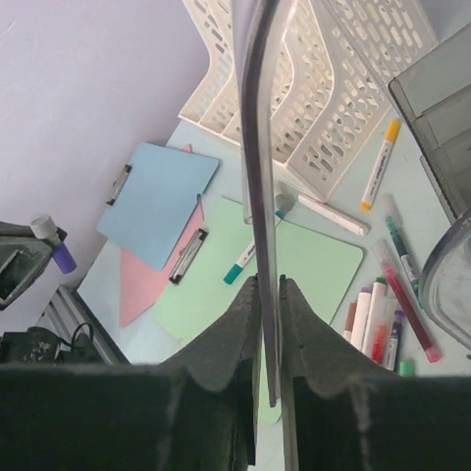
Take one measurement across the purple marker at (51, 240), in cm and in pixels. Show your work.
Real span: about 5.8 cm
Edge pixels: (37, 217), (71, 272)
Apparent span = sqrt((71 - 37)^2 + (272 - 217)^2) = 65 px
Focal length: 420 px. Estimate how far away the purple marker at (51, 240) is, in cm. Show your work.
Depth = focal length * real span / apparent span = 420 * 5.8 / 65 = 37.5 cm
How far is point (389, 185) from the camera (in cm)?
49.4
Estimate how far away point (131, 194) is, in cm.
88.2
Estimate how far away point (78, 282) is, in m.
0.95
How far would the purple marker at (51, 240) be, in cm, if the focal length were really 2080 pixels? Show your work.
Depth = focal length * real span / apparent span = 2080 * 5.8 / 65 = 185.6 cm
